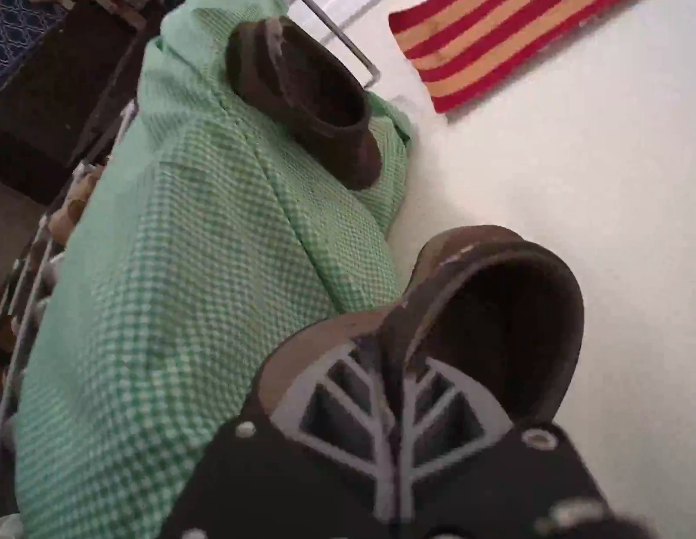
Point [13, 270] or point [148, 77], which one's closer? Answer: point [148, 77]
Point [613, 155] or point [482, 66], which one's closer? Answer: point [613, 155]
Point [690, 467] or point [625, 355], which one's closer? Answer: point [690, 467]
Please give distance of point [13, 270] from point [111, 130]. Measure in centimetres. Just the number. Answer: 42.8
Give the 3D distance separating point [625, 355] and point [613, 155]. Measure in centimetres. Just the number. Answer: 23.5
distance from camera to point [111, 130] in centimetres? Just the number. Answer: 73.9
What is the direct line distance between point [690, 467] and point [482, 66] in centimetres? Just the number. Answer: 60.8
